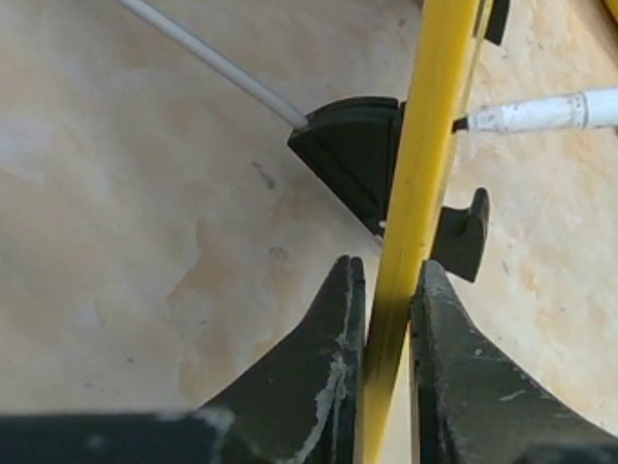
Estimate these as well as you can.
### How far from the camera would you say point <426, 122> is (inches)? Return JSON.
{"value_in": 4.1}

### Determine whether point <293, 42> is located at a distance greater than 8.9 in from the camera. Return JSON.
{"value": true}

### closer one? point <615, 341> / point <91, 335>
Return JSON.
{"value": "point <91, 335>"}

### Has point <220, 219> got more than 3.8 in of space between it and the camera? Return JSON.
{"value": true}

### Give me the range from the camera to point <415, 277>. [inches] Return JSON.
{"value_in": 5.0}

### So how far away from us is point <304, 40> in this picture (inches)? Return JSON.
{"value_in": 11.2}

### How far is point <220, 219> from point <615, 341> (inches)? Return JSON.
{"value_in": 8.0}

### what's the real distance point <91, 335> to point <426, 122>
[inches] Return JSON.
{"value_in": 4.2}

